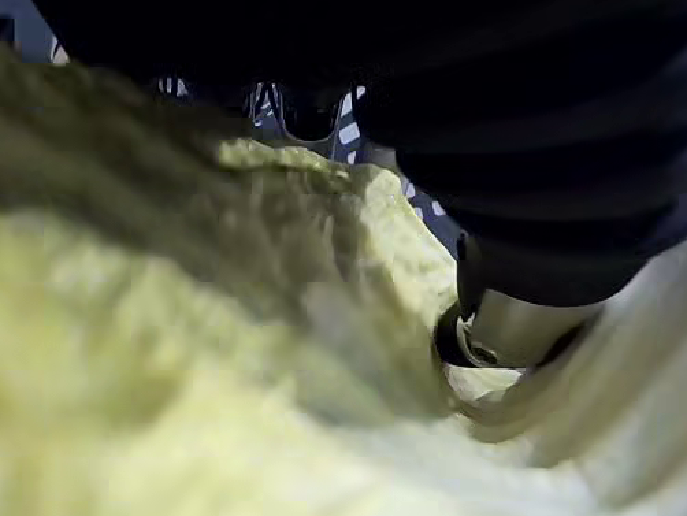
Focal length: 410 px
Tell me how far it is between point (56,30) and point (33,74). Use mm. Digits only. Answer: 48
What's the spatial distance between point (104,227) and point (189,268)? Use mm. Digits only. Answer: 17
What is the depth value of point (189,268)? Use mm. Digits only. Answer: 81
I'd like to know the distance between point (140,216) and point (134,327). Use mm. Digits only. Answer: 25
